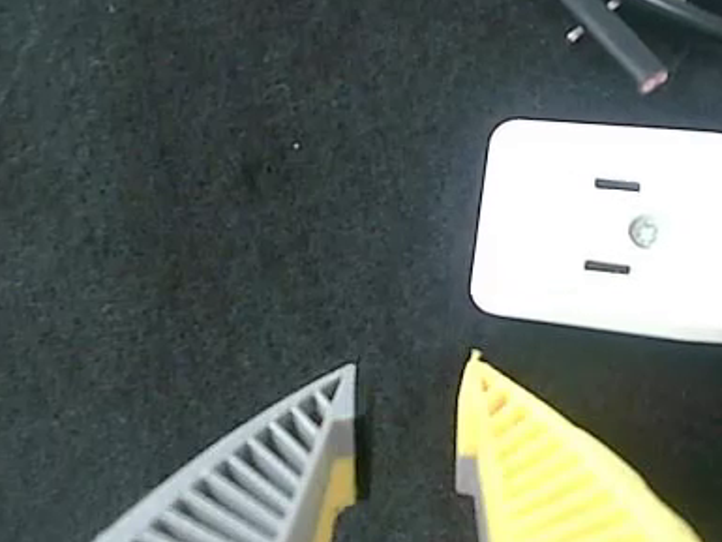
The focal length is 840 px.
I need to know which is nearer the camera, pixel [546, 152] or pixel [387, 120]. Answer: Pixel [546, 152].
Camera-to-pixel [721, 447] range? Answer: 5.0 in.
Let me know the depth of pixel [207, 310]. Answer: 6.4 in.
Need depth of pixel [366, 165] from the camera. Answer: 6.1 in.
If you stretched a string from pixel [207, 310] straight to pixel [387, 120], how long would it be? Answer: 1.9 in.
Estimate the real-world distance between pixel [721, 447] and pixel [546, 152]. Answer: 2.1 in.
